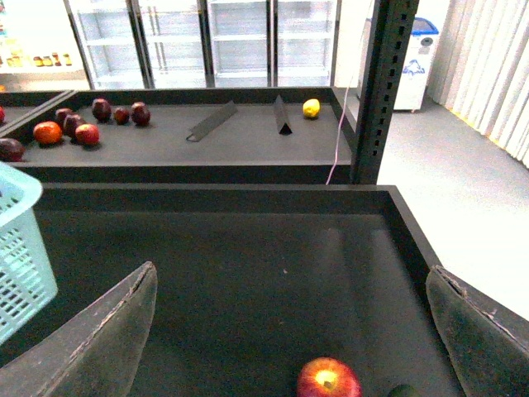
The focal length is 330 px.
whats the distance to the apple at pixel column 328, row 380 from the gripper fingers
Answer: around 14.6 in
